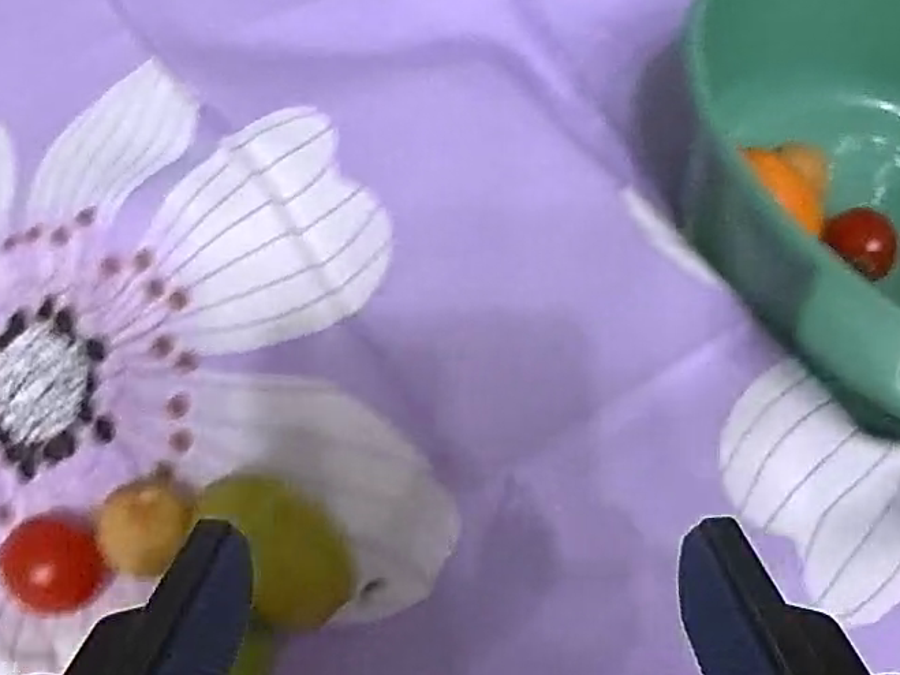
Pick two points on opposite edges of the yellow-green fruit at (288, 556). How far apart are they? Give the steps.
Physical size ≈ 4.1 cm
Endpoints: (240, 474), (326, 620)
Size in the image = sqrt((326 - 240)^2 + (620 - 474)^2) = 169 px
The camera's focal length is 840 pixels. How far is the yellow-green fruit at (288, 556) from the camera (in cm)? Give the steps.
Distance from the camera = focal length * physical size / size in the image = 840 * 4.1 / 169 = 20.4 cm
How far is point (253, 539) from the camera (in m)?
0.187
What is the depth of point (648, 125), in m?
0.318
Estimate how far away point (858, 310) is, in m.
0.185
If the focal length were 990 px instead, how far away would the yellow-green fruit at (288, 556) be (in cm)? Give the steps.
Distance from the camera = focal length * physical size / size in the image = 990 * 4.1 / 169 = 24.0 cm
